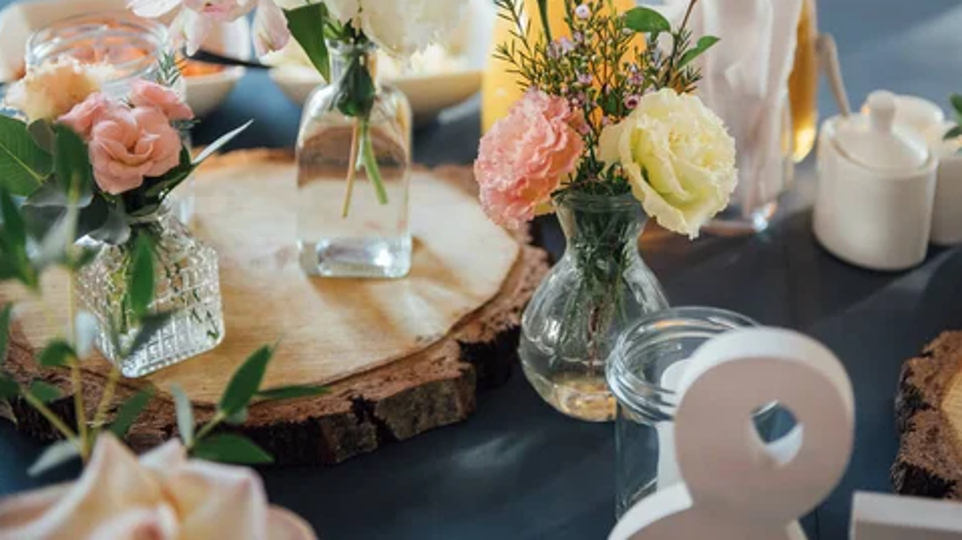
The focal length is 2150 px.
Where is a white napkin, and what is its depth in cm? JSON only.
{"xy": [738, 7], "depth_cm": 119.0}
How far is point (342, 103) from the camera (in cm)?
111.6
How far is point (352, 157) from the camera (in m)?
1.145
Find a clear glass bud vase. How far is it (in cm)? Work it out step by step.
Location: (354, 171)
Edges: (354, 43), (354, 276)
Apparent size = 276 − 43 = 233 px
Actual size ≈ 12.5 cm
Depth = focal length × actual size / apparent size = 2150 × 12.5 / 233 = 115.3 cm
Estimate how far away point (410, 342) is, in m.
1.106
